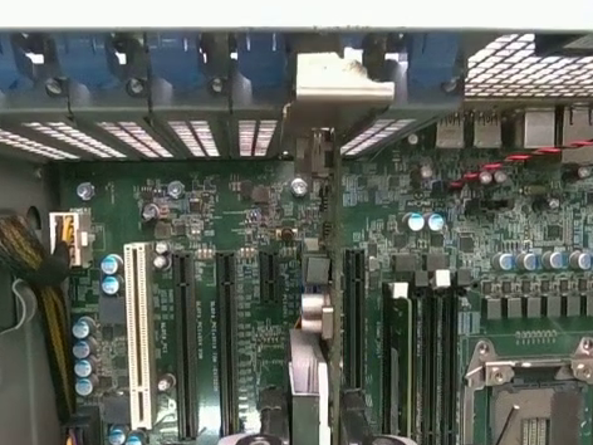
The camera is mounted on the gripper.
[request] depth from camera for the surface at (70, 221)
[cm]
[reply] 20.7 cm
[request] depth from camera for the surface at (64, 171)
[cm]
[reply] 22.8 cm
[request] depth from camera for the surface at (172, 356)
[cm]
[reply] 23.2 cm
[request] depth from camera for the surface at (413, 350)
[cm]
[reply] 24.2 cm
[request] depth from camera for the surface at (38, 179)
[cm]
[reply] 21.6 cm
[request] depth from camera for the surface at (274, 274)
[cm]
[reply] 22.9 cm
